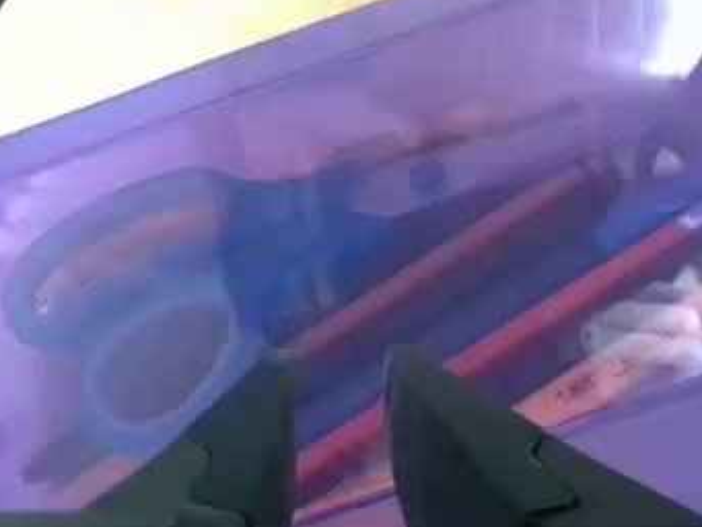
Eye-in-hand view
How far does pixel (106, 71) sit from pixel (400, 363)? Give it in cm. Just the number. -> 17.2
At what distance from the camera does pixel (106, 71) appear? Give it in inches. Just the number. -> 8.9
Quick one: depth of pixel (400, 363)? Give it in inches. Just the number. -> 4.2
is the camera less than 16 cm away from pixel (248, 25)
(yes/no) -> no
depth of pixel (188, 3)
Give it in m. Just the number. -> 0.238
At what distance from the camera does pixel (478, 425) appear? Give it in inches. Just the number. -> 3.3
